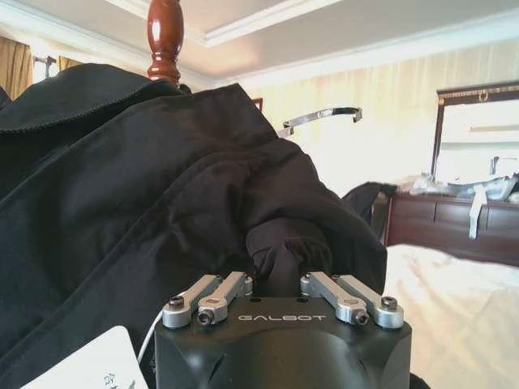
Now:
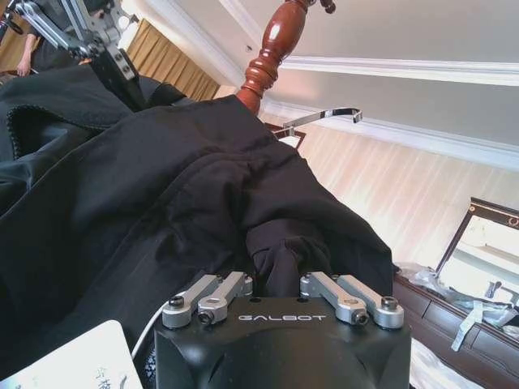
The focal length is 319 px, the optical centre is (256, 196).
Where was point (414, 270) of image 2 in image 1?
[411, 181]
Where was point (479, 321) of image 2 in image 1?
[485, 202]
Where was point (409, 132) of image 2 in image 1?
[356, 54]
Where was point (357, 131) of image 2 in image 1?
[307, 74]
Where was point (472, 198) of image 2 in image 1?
[438, 92]
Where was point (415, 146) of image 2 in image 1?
[367, 64]
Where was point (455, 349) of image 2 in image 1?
[473, 237]
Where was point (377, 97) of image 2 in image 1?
[311, 34]
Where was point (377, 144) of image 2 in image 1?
[331, 78]
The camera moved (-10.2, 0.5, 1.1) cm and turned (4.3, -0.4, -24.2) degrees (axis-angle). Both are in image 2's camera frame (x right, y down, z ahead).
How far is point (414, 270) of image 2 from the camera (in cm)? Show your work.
In image 1: (411, 181)
Lens distortion: small
Without the rotation = (411, 181) rotated by (-4.3, 0.4, 24.2) degrees = (402, 270)
Shift in x = 402 - 414 = -12 px
Pixels from centre = 402 - 256 = 146 px
Depth = (focal length * move right - pixels from centre * move ahead) / shift = (319 * (-10.2) - 146 * 1.1) / (-12) = (-3253.8 - 160.6) / (-12) = -3414.4 / (-12) = 284.5 cm
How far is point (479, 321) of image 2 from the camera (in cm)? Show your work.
In image 1: (485, 202)
Lens distortion: small
Without the rotation = (485, 202) rotated by (-4.3, 0.4, 24.2) degrees = (464, 321)
Shift in x = 464 - 479 = -15 px
Pixels from centre = 464 - 256 = 208 px
Depth = (focal length * move right - pixels from centre * move ahead) / shift = (319 * (-10.2) - 208 * 1.1) / (-15) = (-3253.8 - 228.8) / (-15) = -3482.6 / (-15) = 232.2 cm
